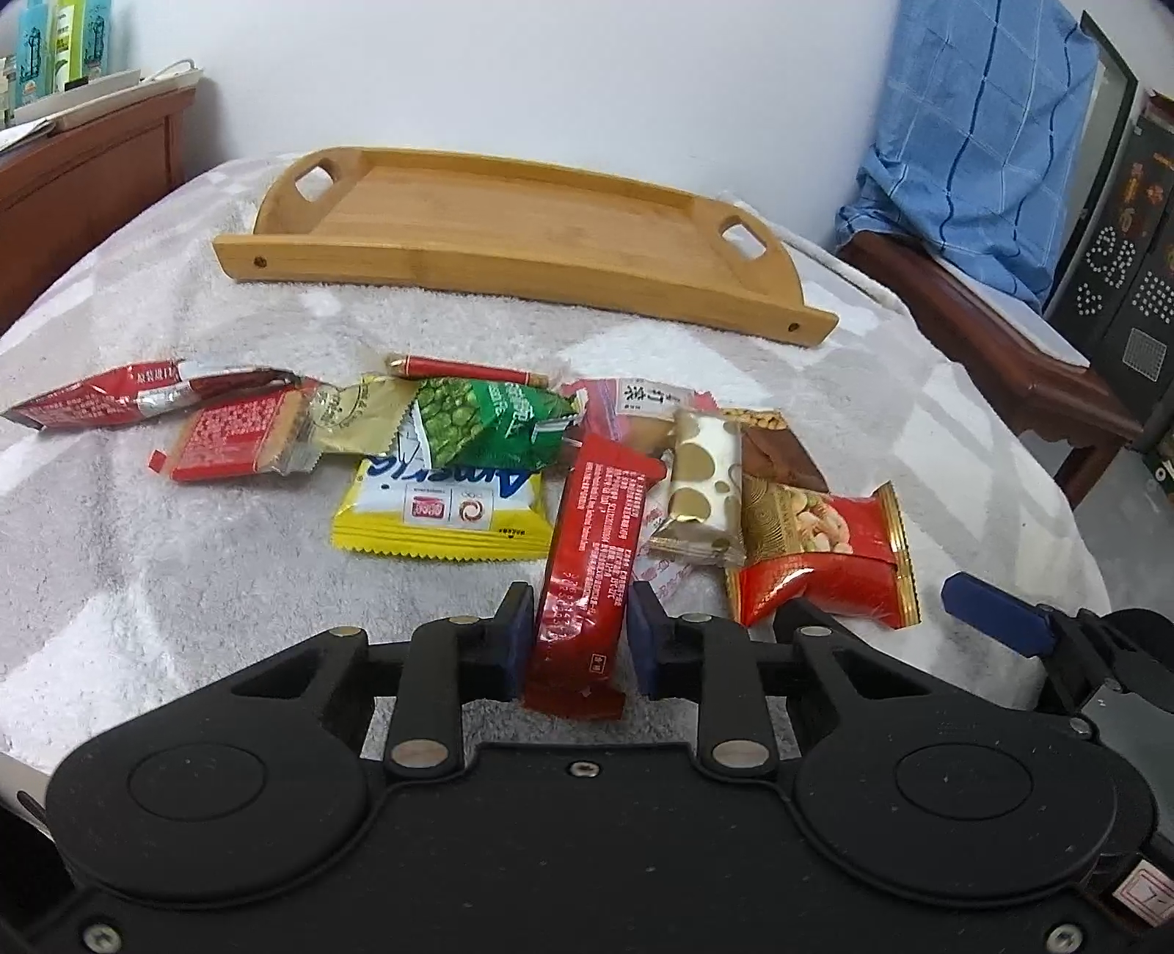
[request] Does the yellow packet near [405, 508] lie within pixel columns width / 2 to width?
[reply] no
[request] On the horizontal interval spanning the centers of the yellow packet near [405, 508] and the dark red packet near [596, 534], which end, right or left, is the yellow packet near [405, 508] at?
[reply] left
